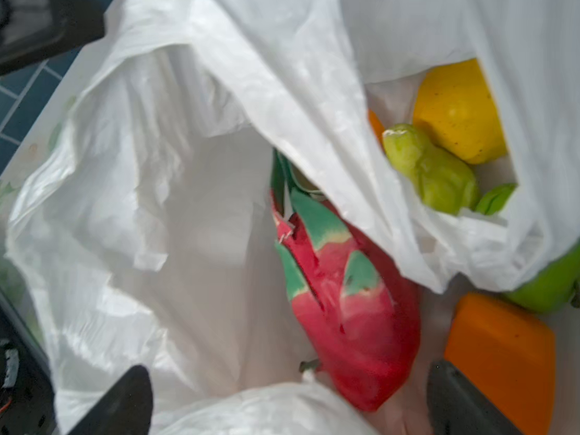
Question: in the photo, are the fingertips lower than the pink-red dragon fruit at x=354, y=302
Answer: yes

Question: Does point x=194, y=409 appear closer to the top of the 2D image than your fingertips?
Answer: no

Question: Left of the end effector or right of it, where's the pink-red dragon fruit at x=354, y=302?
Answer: right

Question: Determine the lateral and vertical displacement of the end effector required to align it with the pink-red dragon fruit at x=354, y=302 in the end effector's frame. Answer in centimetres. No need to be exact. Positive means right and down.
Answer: [4, 7]

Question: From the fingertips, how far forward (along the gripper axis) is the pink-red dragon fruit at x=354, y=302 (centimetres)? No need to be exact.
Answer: 9

